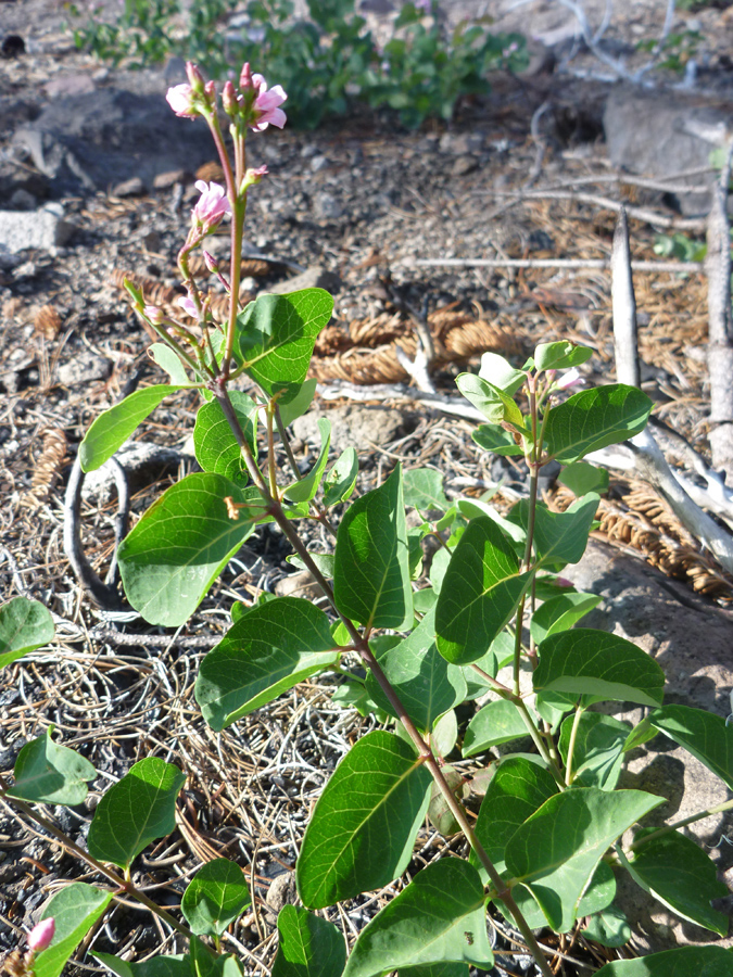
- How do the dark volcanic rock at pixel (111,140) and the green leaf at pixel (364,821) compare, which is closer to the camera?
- the green leaf
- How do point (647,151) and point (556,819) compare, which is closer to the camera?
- point (556,819)
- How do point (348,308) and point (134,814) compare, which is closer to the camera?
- point (134,814)
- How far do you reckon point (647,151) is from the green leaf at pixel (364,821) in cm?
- around 86.0 cm
